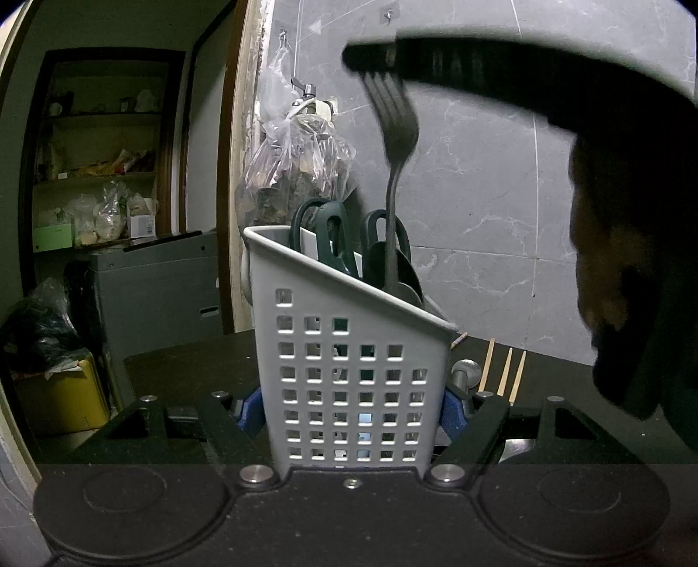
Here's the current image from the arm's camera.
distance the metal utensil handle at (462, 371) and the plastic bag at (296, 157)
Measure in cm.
About 41.6 centimetres.
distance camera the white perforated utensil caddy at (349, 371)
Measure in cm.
That's 10.8 centimetres.
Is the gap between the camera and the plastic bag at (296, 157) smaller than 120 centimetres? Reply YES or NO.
YES
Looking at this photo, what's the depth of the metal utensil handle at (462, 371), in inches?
Looks like 13.9 inches.
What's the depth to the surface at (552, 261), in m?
0.409 metres.
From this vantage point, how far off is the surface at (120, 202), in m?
Around 1.431 metres.
